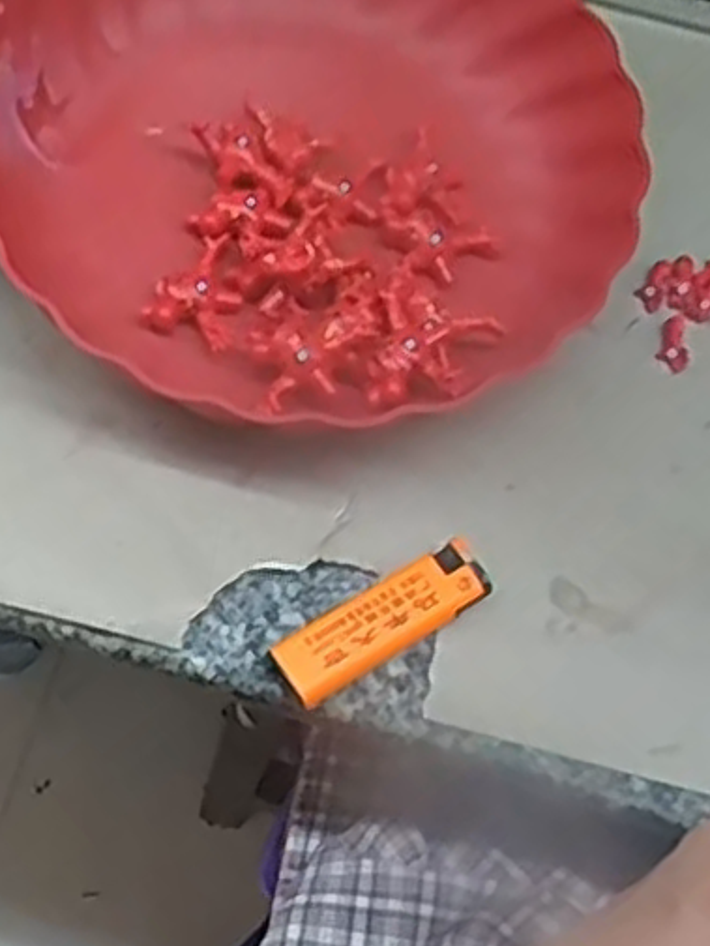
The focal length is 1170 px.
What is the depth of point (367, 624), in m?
0.387
